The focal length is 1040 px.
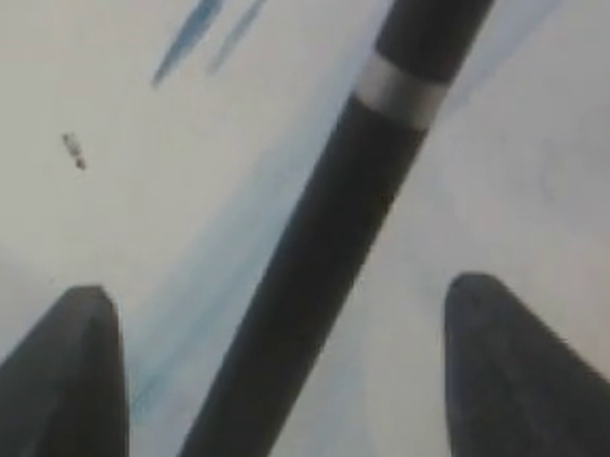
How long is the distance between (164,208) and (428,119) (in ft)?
0.165

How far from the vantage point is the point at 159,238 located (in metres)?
0.178

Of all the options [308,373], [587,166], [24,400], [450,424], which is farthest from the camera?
[308,373]

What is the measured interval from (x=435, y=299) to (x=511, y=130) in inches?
1.11

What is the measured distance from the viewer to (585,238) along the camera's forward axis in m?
0.146

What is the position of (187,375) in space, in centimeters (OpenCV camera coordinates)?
(-2.0, 2.5, 18.2)

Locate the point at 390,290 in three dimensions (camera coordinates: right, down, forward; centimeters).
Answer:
(1.3, 0.9, 16.1)

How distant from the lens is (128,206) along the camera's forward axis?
180 millimetres

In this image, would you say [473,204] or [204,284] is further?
[204,284]

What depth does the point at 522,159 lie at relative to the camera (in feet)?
0.484

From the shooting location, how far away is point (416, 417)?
164 mm

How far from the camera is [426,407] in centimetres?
16.3

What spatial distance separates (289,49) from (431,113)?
25 millimetres

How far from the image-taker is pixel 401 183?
155 mm

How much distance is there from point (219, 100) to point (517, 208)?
5.0 cm

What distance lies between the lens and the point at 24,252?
192 millimetres

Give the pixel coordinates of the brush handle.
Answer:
(433, 45)

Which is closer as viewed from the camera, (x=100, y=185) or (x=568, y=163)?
(x=568, y=163)
